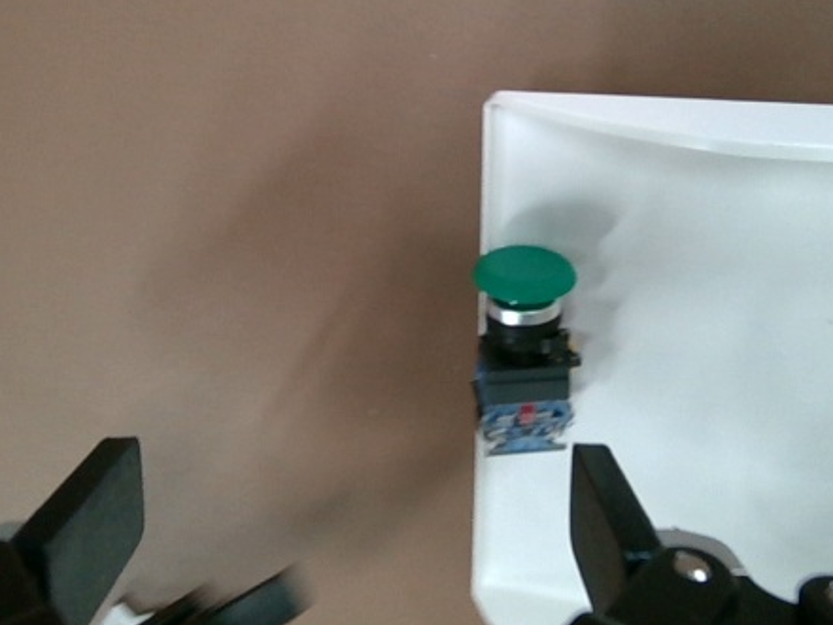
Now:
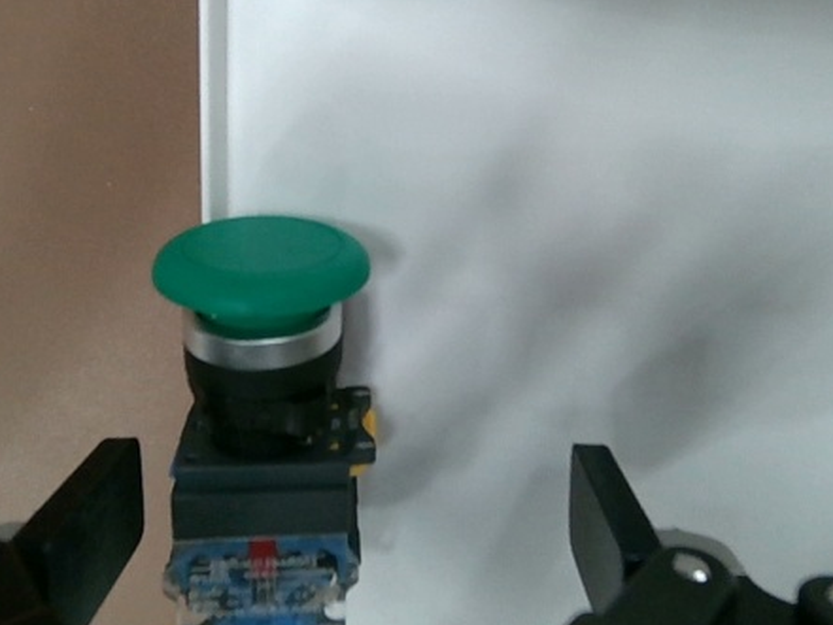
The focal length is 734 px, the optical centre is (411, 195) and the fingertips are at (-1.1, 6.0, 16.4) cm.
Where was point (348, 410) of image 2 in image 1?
[564, 340]
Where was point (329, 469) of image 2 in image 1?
[559, 370]
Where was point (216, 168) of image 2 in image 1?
[490, 218]
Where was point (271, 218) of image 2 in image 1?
[522, 247]
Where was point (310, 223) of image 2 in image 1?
[541, 251]
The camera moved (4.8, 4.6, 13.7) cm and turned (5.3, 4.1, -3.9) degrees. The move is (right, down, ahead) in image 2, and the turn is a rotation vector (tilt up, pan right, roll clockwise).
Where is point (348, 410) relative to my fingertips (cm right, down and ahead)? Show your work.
Same point in image 1: (564, 340)
Lens distortion: small
Corrected for the turn = (564, 340) rotated by (-5.3, -4.1, 3.9) degrees = (500, 418)
Disparity in x = 500 − 348 = 152 px
Pixels from centre = 500 − 411 = 89 px
Depth = (focal length × move right − pixels from centre × move ahead) / disparity = (734 × 4.8 − 89 × 13.7) / 152 = (3523.2 − 1219.3) / 152 = 2303.9 / 152 = 15.2 cm
Right of the camera = (x − centre x) × depth / focal length = (348 − 411) × 15.2 / 734 = -1.3 cm
Down from the camera = (y − centre y) × depth / focal length = (410 − 195) × 15.2 / 734 = 4.5 cm
From the fingertips = (right, down, depth) − fingertips = (-1.3, 4.5, 15.2) − (-1.1, 6.0, 16.4) = (-0.2, -1.5, -1.2) cm
Would closing now pinch that exact spot? maybe
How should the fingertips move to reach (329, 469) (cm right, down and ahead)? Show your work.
Same point in image 1: (559, 370)
Lens distortion: small
Corrected for the turn = (559, 370) rotated by (-5.3, -4.1, 3.9) degrees = (494, 449)
Disparity in x = 494 − 329 = 165 px
Pixels from centre = 494 − 411 = 83 px
Depth = (focal length × move right − pixels from centre × move ahead) / disparity = (734 × 4.8 − 83 × 13.7) / 165 = (3523.2 − 1137.1) / 165 = 2386.1 / 165 = 14.5 cm
Right of the camera = (x − centre x) × depth / focal length = (329 − 411) × 14.5 / 734 = -1.6 cm
Down from the camera = (y − centre y) × depth / focal length = (469 − 195) × 14.5 / 734 = 5.4 cm
From the fingertips = (right, down, depth) − fingertips = (-1.6, 5.4, 14.5) − (-1.1, 6.0, 16.4) = (-0.5, -0.6, -1.9) cm
Would closing now pinch that exact spot? yes
